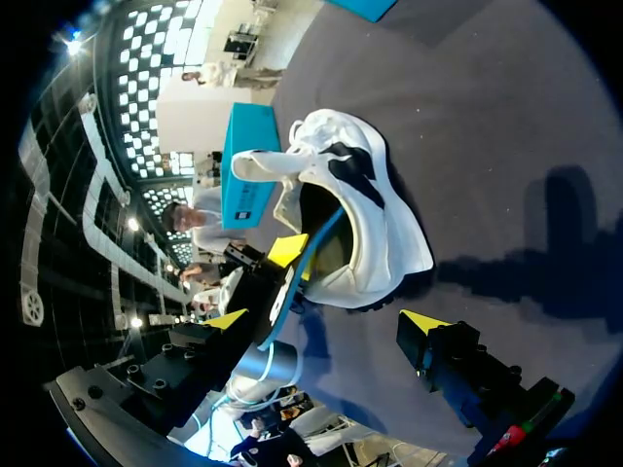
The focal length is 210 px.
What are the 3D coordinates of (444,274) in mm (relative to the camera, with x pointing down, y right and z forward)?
(36, 119, 177)

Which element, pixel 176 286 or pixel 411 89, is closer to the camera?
pixel 411 89

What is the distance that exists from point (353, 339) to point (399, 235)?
208 mm

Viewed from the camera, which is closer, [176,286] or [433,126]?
[433,126]

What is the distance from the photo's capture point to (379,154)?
0.22 metres

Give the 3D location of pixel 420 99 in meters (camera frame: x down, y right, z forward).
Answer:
(-0.155, 0.105, 0.170)

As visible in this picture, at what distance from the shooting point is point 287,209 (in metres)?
0.22

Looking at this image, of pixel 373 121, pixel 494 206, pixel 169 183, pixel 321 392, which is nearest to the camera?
pixel 494 206

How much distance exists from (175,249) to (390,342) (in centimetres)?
793.6

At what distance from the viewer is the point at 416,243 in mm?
191

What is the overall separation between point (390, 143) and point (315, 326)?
0.38 meters

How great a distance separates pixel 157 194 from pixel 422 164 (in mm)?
7545

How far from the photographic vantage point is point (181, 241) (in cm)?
605.9

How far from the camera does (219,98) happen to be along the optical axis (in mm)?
3796

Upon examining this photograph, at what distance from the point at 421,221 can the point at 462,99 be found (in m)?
0.14

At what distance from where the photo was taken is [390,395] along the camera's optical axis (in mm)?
236

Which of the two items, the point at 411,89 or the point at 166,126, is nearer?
the point at 411,89

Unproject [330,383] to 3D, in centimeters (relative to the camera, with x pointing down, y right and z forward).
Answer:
(33.7, 1.2, 39.0)

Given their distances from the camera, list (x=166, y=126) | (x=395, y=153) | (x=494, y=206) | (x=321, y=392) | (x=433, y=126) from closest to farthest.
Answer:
(x=494, y=206) → (x=433, y=126) → (x=395, y=153) → (x=321, y=392) → (x=166, y=126)

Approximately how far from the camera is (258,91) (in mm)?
3816

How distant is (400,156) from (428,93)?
3.33 inches

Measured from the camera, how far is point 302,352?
51.1 centimetres

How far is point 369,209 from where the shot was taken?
0.17 m
